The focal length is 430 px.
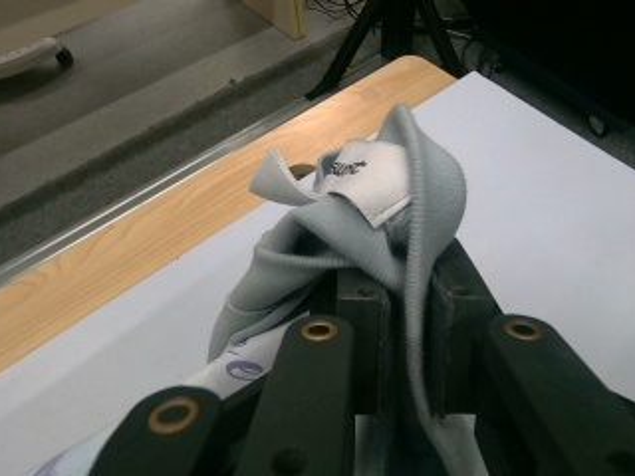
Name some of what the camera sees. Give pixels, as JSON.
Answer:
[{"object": "ribbed neck band", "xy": [415, 328]}]

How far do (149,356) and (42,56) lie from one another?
66.17 inches

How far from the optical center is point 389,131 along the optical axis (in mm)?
107

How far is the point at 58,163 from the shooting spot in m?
1.388

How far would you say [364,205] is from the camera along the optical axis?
88 millimetres

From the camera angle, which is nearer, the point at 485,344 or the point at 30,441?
the point at 485,344

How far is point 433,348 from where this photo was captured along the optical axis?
0.085 meters

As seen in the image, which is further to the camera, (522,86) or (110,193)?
(522,86)

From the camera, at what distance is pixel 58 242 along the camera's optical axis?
1.226 meters

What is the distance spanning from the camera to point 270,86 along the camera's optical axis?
1533 millimetres

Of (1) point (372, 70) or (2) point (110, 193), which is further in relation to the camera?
(1) point (372, 70)

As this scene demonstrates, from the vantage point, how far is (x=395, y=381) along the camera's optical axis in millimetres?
88

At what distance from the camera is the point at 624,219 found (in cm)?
38.9

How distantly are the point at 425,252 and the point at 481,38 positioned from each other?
157.5cm

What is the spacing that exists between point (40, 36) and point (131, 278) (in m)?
1.151

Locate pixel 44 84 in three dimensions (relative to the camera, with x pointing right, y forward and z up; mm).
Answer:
(-989, 1623, 561)

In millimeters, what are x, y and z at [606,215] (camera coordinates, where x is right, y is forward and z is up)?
(278, 392, 22)

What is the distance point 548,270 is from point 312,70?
1382 mm
